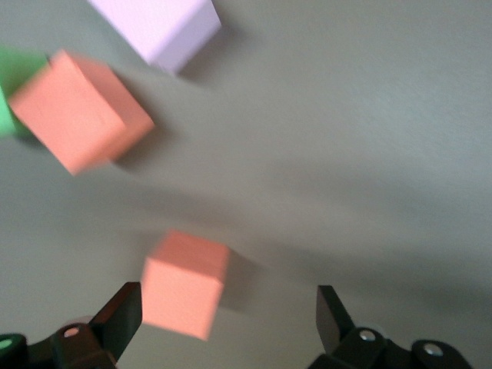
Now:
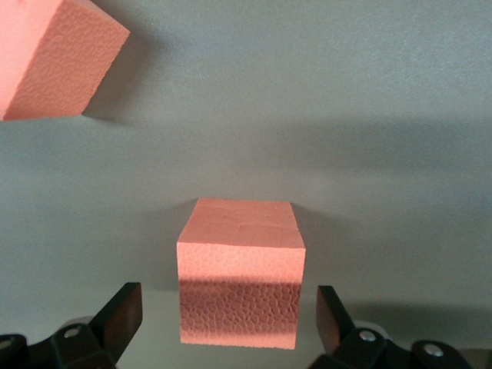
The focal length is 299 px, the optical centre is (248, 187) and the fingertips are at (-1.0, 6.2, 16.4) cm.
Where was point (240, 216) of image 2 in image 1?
[193, 250]
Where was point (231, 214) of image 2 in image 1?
[188, 247]
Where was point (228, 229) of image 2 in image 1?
[182, 258]
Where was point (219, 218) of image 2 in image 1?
[180, 249]
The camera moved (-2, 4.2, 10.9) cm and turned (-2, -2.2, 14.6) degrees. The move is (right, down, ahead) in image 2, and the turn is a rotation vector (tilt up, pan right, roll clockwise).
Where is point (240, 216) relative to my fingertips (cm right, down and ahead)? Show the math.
Same point in image 1: (193, 250)
Lens distortion: small
Without the rotation = (193, 250) rotated by (2, 2.2, -14.6) degrees = (221, 249)
Parallax in y = 249 - 216 = 33 px
Pixels from centre = 249 - 187 = 62 px
Depth = (focal length * move down - pixels from centre * move ahead) / parallax = (299 * 4.2 - 62 * 10.9) / 33 = (1255.8 - 675.8) / 33 = 580 / 33 = 17.6 cm
Right of the camera = (x - centre x) * depth / focal length = (240 - 248) * 17.6 / 299 = -0.5 cm
Down from the camera = (y - centre y) * depth / focal length = (216 - 187) * 17.6 / 299 = 1.7 cm
From the fingertips = (right, down, depth) - fingertips = (-0.5, 1.7, 17.6) - (-1.0, 6.2, 16.4) = (0.5, -4.5, 1.2) cm
If I closed now, would that point be between the fingertips? no
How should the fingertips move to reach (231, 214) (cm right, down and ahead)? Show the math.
Same point in image 1: (188, 247)
Lens distortion: small
Without the rotation = (188, 247) rotated by (2, 2.2, -14.6) degrees = (216, 248)
Parallax in y = 248 - 214 = 34 px
Pixels from centre = 248 - 187 = 61 px
Depth = (focal length * move down - pixels from centre * move ahead) / parallax = (299 * 4.2 - 61 * 10.9) / 34 = (1255.8 - 664.9) / 34 = 590.9 / 34 = 17.4 cm
Right of the camera = (x - centre x) * depth / focal length = (231 - 248) * 17.4 / 299 = -1.0 cm
Down from the camera = (y - centre y) * depth / focal length = (214 - 187) * 17.4 / 299 = 1.6 cm
From the fingertips = (right, down, depth) - fingertips = (-1.0, 1.6, 17.4) - (-1.0, 6.2, 16.4) = (0.0, -4.6, 1.0) cm
If I closed now, would that point be between the fingertips? no
